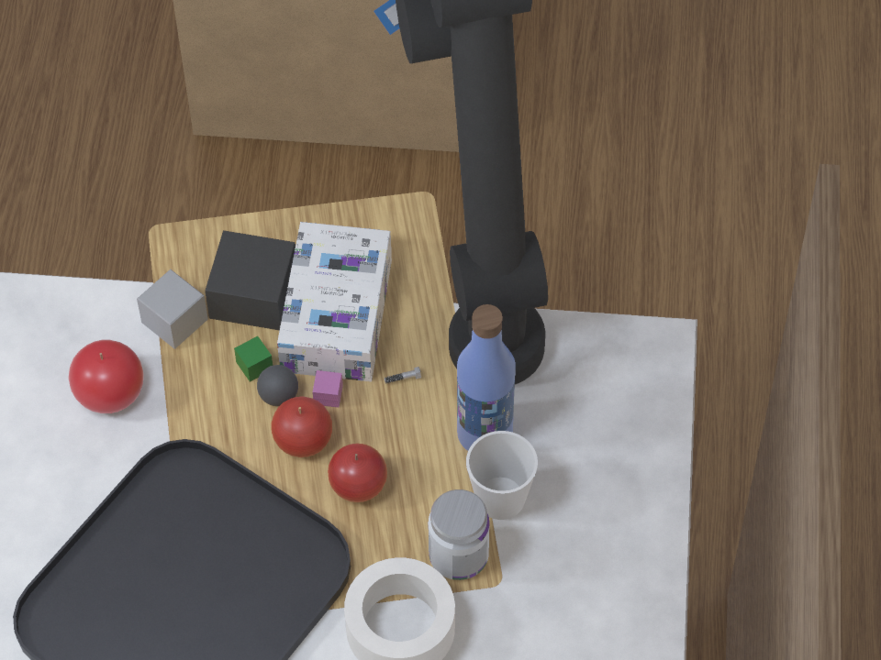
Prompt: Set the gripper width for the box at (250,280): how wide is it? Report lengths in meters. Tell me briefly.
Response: 0.09 meters wide.

